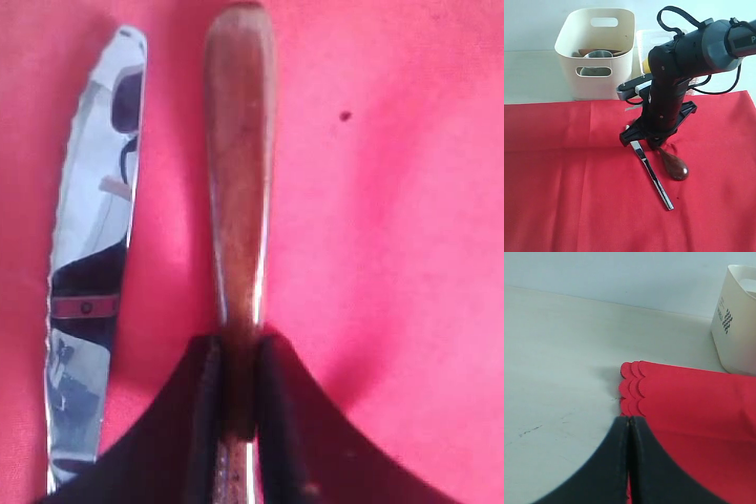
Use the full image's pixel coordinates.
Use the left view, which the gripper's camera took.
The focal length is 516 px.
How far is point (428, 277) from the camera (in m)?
0.112
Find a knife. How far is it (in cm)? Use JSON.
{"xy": [91, 273], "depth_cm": 11.2}
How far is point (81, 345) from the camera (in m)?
0.116
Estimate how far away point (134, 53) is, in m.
0.102
